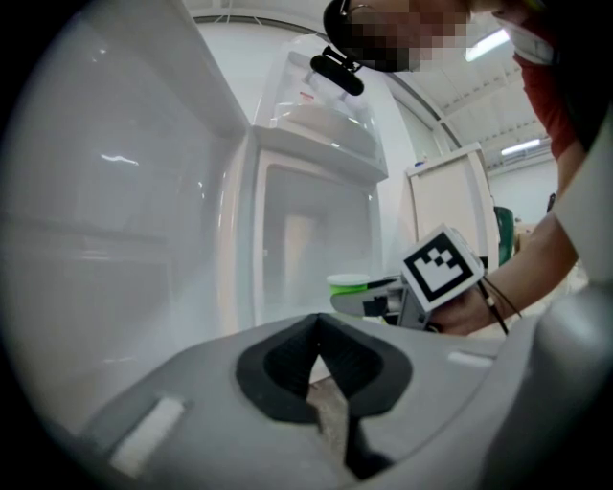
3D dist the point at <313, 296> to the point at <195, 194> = 35 centimetres
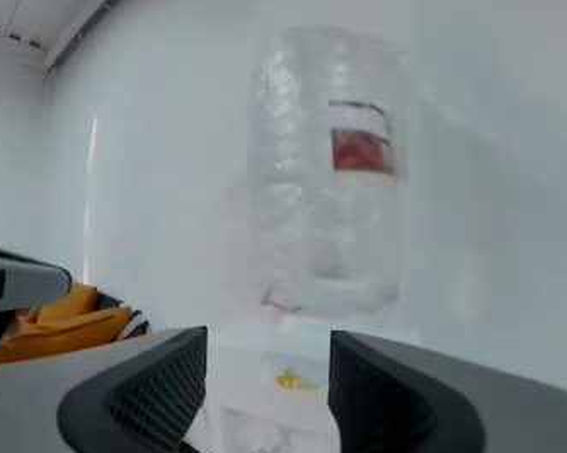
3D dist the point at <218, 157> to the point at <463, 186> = 78 centimetres
